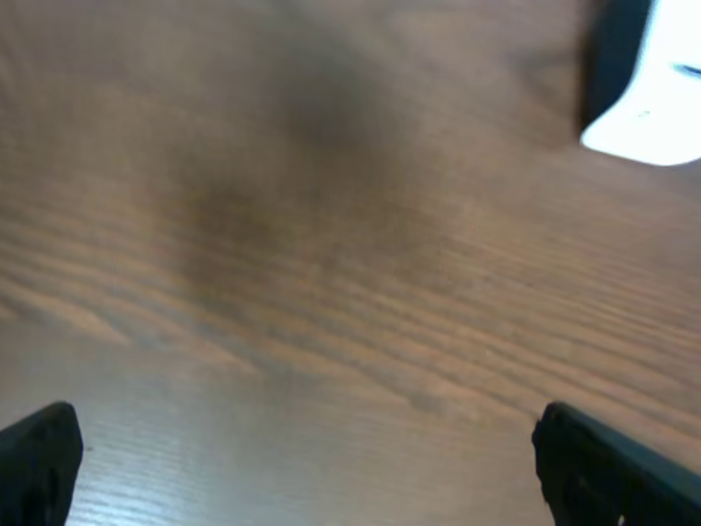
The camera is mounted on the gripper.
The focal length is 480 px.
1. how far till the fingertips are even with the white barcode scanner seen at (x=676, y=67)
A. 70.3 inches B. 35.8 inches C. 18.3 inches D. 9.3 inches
D.
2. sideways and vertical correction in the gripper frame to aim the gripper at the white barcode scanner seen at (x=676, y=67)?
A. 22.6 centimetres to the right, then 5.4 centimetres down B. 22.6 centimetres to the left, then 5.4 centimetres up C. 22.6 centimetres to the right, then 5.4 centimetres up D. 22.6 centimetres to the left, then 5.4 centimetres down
C.
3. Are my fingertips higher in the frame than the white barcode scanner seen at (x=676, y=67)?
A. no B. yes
A.
